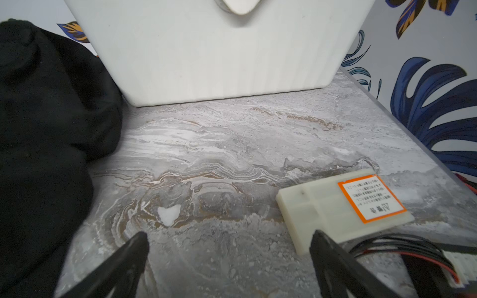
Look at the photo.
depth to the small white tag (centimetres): 14.6
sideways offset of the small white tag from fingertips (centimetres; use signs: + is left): -12.1
